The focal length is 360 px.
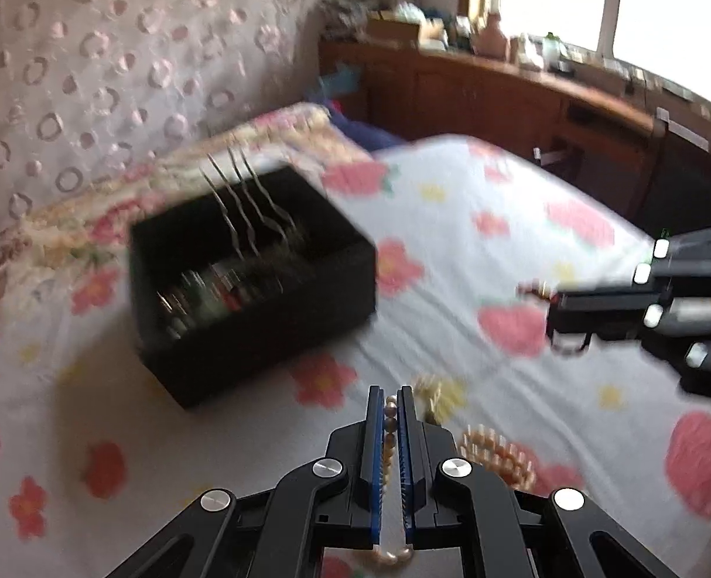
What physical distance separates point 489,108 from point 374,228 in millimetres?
1277

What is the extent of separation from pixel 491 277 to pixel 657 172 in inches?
25.15

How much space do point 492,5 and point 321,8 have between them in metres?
0.980

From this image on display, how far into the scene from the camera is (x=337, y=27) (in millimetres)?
1705

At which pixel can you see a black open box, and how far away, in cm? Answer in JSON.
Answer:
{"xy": [251, 284], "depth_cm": 21.8}

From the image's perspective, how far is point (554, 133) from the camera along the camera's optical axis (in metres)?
1.072

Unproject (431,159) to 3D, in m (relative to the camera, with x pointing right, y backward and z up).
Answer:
(0.082, -0.379, 0.146)

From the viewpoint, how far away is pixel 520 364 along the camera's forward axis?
19.0 cm

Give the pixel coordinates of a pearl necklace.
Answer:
[389, 427]

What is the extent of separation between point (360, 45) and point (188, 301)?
1907 mm

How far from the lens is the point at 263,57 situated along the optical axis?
166.6 cm

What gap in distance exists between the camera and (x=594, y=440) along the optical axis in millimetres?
151

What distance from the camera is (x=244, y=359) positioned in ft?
0.577

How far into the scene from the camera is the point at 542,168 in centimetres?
89.1

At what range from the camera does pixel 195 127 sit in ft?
5.622

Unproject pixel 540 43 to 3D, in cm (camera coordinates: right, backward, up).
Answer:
(79.3, -118.5, 113.2)

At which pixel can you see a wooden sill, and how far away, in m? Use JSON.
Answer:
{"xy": [515, 78], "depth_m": 1.080}

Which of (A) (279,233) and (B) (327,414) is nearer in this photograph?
(B) (327,414)

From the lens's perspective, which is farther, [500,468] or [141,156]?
[141,156]

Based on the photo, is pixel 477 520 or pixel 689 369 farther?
pixel 689 369
